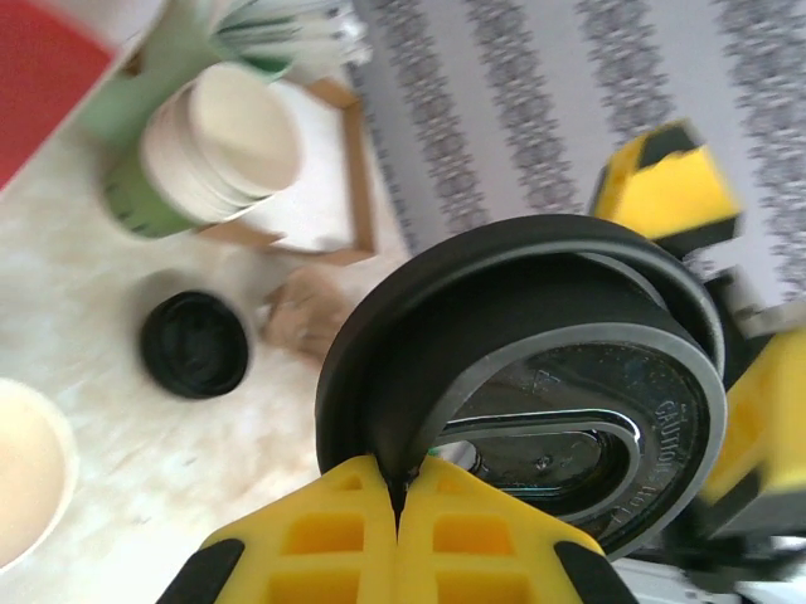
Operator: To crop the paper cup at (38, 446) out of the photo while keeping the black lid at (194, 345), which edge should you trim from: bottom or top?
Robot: Bottom
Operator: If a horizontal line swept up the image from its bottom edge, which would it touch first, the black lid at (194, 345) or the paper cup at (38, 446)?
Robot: The paper cup
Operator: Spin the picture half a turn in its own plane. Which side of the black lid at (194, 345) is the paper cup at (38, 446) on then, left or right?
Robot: Right
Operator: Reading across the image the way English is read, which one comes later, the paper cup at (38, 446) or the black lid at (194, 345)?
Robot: The black lid
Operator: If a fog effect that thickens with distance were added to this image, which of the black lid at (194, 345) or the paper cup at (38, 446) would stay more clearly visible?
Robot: The paper cup
